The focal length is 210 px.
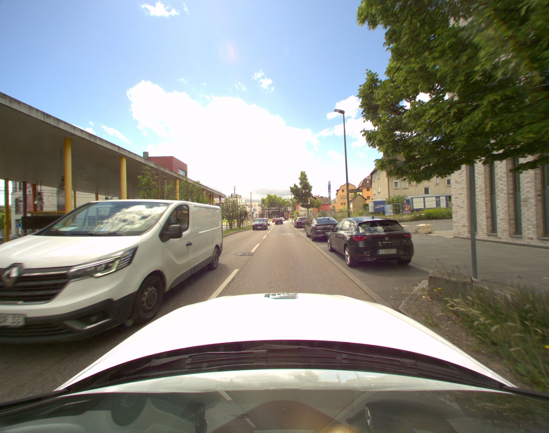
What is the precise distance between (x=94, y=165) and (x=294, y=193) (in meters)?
15.4

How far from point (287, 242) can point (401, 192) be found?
34.2m

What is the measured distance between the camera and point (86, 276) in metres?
2.76

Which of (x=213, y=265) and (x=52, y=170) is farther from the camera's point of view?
(x=52, y=170)

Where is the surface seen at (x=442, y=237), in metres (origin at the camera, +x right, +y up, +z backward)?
(8.81, -1.17, -11.06)

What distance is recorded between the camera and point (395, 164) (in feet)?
12.6

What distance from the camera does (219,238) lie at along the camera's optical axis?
6.51m

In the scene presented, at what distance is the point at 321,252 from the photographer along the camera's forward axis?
8.72 metres

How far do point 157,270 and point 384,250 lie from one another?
5166mm

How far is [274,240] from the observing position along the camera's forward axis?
45.7 feet

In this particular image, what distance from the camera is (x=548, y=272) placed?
4596 mm

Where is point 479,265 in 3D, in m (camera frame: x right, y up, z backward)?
(5.27, -1.31, -5.37)

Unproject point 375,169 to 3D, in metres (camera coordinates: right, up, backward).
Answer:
(1.81, 0.85, -3.83)

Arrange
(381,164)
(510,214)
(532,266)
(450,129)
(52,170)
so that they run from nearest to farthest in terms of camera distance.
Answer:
(450,129)
(381,164)
(532,266)
(510,214)
(52,170)

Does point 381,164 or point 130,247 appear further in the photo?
point 381,164

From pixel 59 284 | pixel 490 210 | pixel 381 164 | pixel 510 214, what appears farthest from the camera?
pixel 490 210

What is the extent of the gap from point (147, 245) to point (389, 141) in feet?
12.8

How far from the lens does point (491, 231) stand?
8.92 meters

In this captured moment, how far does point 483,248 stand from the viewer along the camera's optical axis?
24.6ft

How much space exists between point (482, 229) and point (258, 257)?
32.8 feet

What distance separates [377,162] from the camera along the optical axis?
375 cm

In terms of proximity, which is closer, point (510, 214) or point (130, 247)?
point (130, 247)

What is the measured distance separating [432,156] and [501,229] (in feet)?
29.5
